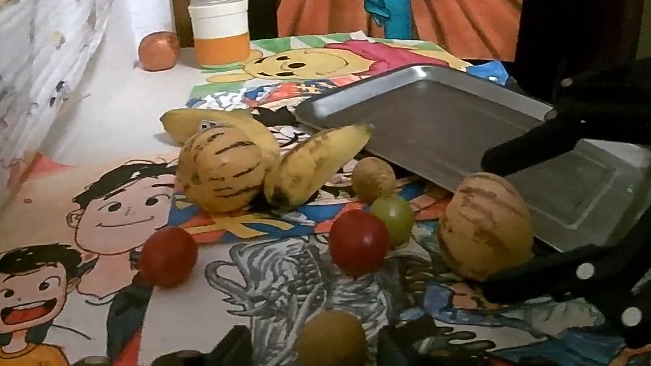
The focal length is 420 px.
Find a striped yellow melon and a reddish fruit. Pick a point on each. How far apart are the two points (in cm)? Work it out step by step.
Striped yellow melon: pixel (219, 168), depth ≈ 22.4 cm
Reddish fruit: pixel (168, 255), depth ≈ 19.5 cm
Gap in the image plane ≈ 4.9 cm
Depth gap = 22.4 - 19.5 = 2.9 cm
Straight-line distance = √(gap in the image plane² + depth gap²) = √(4.9² + 2.9²) = 5.7 cm
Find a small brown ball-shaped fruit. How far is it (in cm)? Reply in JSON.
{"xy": [330, 340], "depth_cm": 15.0}
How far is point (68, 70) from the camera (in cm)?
32.0
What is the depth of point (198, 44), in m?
0.535
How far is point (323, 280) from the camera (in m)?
0.205
